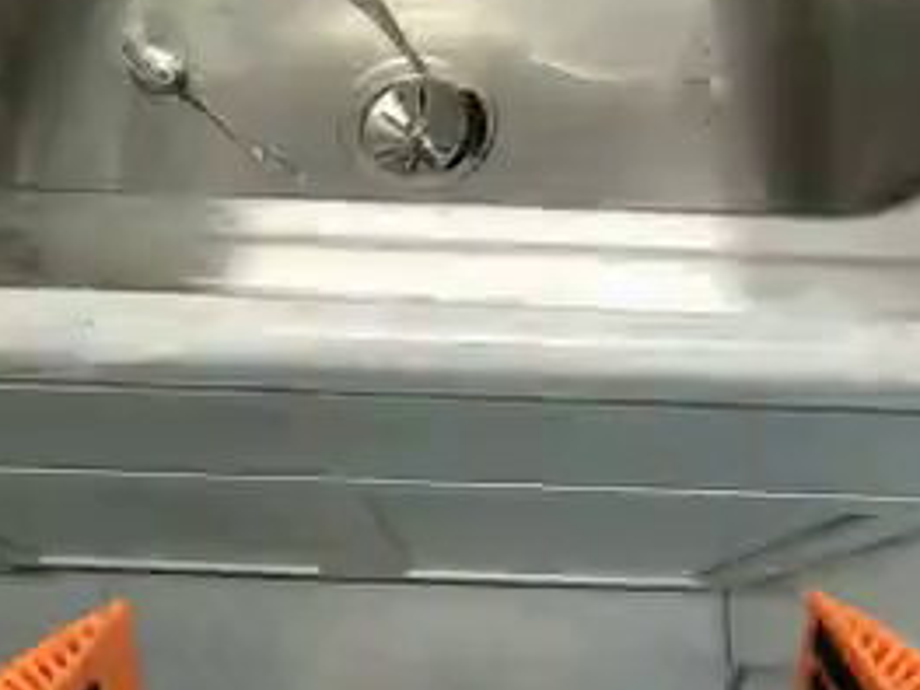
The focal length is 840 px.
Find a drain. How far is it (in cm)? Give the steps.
Location: (425, 131)
Edge pixels: (358, 127), (491, 127)
Apparent size = 491 - 358 = 133 px
Real size ≈ 9.3 cm
Distance from the camera = focal length · real size / apparent size = 840 · 9.3 / 133 = 58.7 cm
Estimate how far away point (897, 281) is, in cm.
32.6
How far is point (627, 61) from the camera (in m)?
0.592
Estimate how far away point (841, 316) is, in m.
0.325
